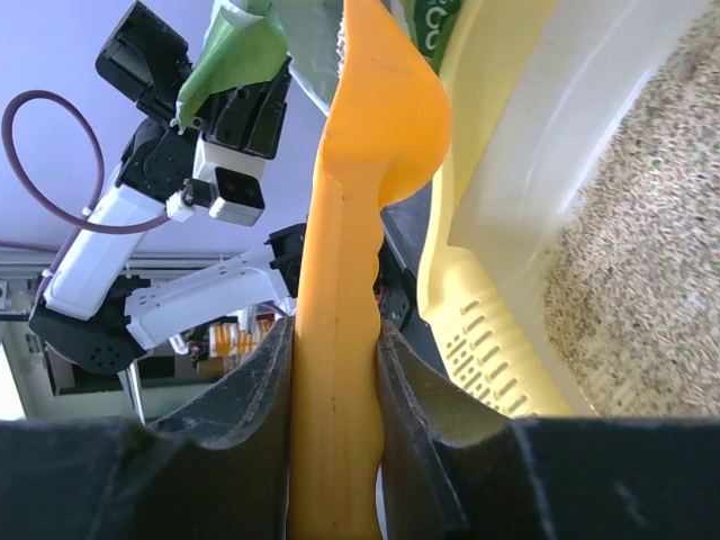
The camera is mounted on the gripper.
| range to the point at (x=250, y=379) | 94 mm. |
| farther from lens, the point at (x=217, y=386) or the point at (x=600, y=195) | The point at (x=600, y=195). |
| the point at (x=250, y=379) distance from the point at (x=656, y=95) | 313 mm. |
| the point at (x=656, y=95) depth value | 298 mm. |
| deeper of the point at (x=122, y=323) and the point at (x=583, y=375) | The point at (x=122, y=323). |
| the point at (x=152, y=154) camera range | 450 mm. |
